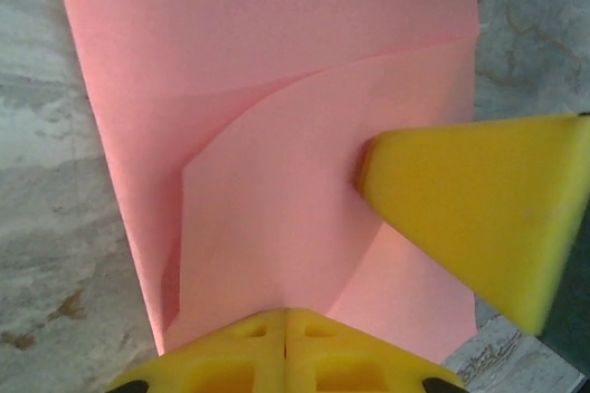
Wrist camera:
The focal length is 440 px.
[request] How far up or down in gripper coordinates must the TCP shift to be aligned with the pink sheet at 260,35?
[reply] up 6.0 cm
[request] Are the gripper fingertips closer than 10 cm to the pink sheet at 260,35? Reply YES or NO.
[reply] YES
